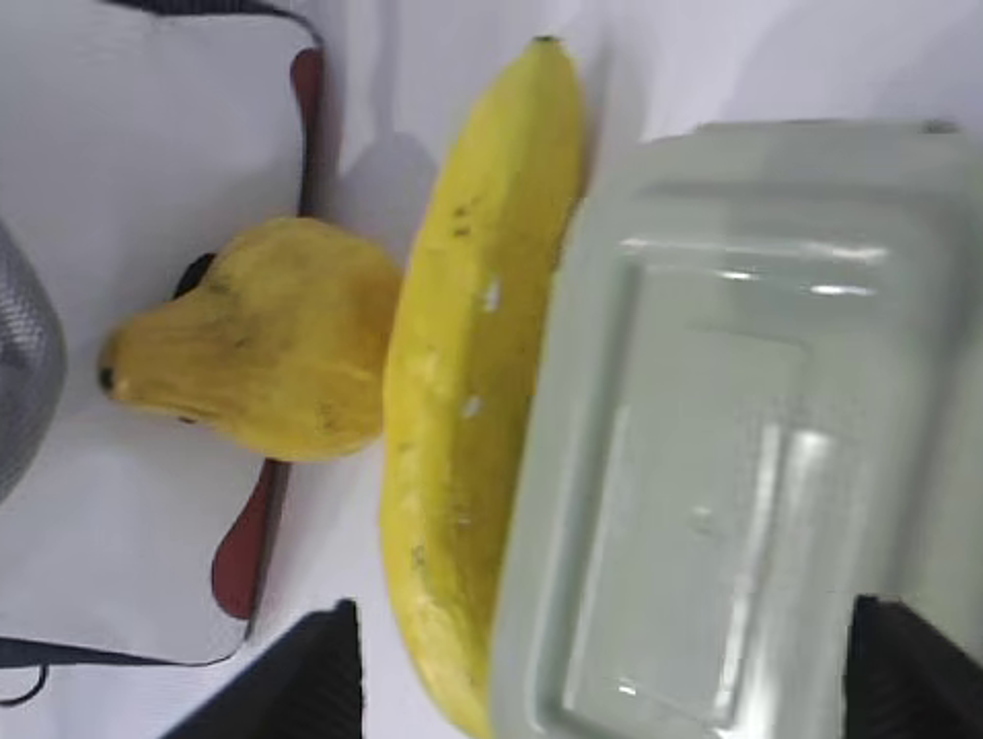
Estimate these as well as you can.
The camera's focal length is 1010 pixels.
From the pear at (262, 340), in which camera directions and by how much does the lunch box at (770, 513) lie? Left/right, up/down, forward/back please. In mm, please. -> Right: 124 millimeters / down: 42 millimeters / back: 108 millimeters
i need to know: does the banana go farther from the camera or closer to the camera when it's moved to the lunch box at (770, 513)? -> Closer
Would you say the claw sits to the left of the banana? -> Nope
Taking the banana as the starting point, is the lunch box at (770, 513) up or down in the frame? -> Down
